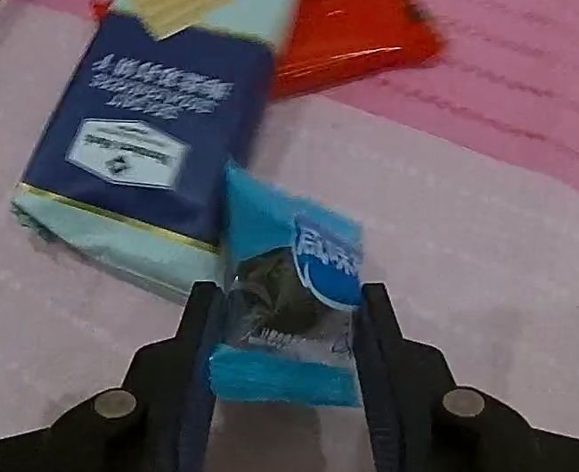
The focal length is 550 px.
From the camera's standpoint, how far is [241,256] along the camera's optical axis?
11.9 cm

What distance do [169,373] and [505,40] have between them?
171 mm

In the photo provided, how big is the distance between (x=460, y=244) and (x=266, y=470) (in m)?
0.08

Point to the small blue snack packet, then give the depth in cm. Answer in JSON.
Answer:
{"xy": [291, 295], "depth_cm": 11.0}

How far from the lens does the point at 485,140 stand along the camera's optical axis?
0.17 meters

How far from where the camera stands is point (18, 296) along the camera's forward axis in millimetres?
141

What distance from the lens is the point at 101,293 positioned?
14.3 centimetres

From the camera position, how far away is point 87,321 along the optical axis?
0.14 m

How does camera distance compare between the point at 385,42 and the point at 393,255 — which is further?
the point at 385,42

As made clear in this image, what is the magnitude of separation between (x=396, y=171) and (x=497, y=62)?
64 mm

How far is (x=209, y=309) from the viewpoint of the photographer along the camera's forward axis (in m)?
0.10

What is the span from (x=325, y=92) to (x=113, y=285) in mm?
90

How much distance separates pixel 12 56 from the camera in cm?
18.0

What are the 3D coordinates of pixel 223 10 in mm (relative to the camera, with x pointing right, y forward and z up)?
(-20, 150, 65)

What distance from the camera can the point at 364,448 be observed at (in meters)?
0.13

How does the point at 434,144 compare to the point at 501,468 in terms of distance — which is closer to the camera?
the point at 501,468

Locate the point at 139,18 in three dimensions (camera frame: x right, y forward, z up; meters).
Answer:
(-0.045, 0.149, 0.063)

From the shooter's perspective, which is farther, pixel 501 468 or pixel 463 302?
pixel 463 302
